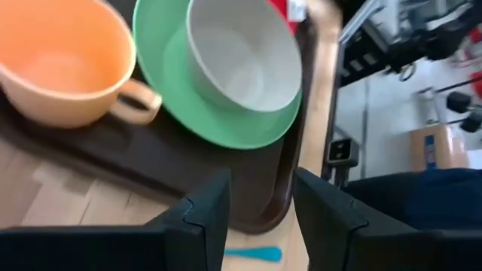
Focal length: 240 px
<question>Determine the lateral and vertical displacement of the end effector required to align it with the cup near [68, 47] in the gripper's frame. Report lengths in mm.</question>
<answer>171mm left; 57mm up</answer>
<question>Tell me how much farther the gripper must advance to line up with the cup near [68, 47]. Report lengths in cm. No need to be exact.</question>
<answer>14cm</answer>
